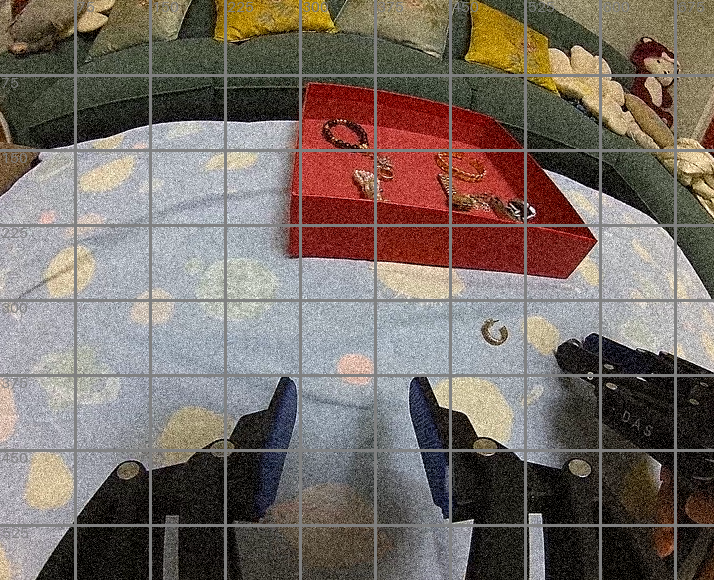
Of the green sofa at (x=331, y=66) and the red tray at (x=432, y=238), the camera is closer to the red tray.
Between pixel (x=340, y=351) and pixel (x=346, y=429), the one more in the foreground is pixel (x=346, y=429).
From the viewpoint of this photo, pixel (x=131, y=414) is 13 cm away.
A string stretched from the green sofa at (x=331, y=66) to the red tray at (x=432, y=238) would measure 75 cm.
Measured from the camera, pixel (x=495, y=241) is 21 cm away.
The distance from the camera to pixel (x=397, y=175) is 30 cm.
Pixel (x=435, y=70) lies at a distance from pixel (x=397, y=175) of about 74 cm.
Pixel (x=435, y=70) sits 78 cm from the camera.
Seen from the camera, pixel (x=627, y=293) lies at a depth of 26 cm.
